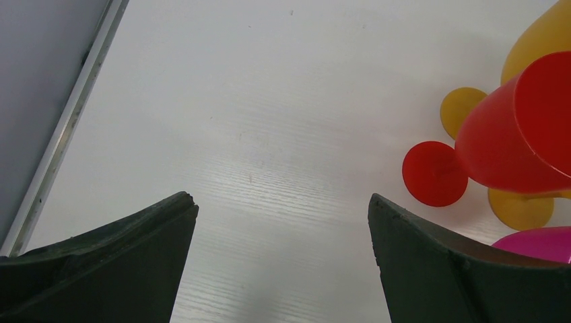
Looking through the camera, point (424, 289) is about three inches away.
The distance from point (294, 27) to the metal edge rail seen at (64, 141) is twelve inches.
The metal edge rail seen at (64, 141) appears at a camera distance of thirteen inches.
